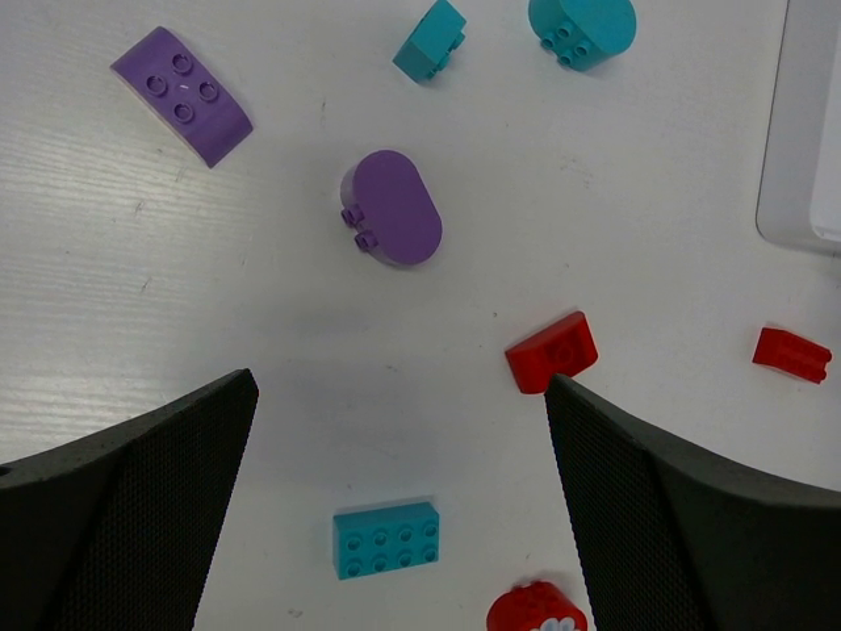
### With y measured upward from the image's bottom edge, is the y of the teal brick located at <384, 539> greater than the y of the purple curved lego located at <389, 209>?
No.

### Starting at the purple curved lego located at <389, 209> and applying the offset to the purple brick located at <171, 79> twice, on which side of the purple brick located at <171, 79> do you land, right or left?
Left.

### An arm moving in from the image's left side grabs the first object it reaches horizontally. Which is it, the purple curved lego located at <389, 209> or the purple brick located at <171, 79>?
The purple brick.

